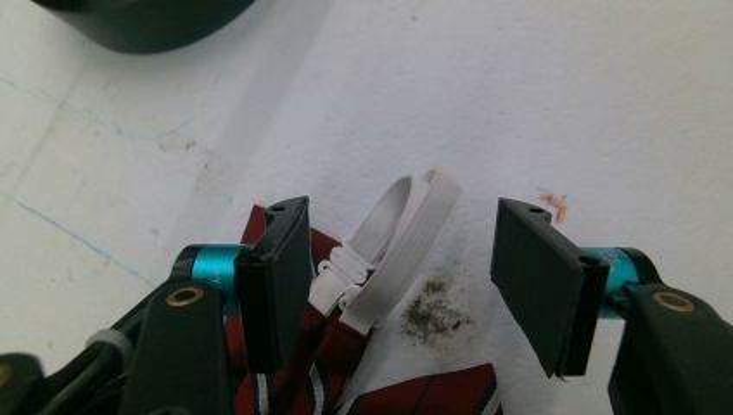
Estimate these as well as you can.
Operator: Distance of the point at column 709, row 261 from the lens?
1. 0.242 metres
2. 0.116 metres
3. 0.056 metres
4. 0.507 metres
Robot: 2.
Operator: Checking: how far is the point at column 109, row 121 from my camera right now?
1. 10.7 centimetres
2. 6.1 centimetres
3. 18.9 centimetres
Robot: 3.
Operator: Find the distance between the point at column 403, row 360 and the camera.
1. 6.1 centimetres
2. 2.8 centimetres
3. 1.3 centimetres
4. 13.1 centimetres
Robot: 4.
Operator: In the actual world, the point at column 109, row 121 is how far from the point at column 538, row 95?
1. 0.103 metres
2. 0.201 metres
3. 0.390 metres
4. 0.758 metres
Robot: 2.
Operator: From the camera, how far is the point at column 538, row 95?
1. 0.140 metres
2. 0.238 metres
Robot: 1.
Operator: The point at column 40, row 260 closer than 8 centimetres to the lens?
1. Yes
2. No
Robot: 2.
